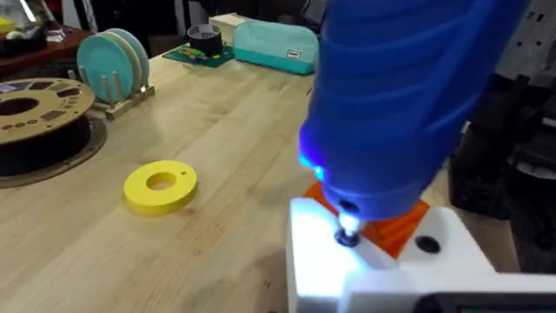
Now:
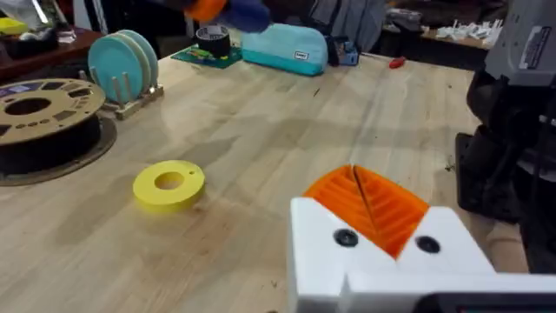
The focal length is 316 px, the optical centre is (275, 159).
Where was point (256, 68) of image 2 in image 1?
[249, 67]
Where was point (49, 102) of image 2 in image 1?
[36, 102]
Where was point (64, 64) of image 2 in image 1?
[53, 64]
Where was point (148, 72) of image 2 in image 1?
[139, 71]
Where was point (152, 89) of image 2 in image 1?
[143, 89]
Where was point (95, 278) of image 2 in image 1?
[86, 281]
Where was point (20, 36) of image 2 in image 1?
[7, 35]
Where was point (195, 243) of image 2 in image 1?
[187, 244]
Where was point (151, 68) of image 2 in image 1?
[142, 67]
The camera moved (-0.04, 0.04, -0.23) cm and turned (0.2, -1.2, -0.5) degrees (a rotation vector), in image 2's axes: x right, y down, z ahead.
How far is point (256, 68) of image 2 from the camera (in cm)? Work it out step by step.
Match in image 1: (249, 67)
Lens distortion: small
Corrected for the turn = (249, 67) rotated by (-0.2, 1.2, 0.5) degrees = (256, 68)
Shift in x = 256 - 256 = 0 px, too small to triangulate
Depth by eye ~ 78.9 cm
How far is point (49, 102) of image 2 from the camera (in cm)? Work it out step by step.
Match in image 1: (36, 102)
Lens distortion: small
Corrected for the turn = (36, 102) rotated by (-0.2, 1.2, 0.5) degrees = (47, 102)
Shift in x = 47 - 49 = -2 px, too small to triangulate
Depth by eye ~ 46.4 cm
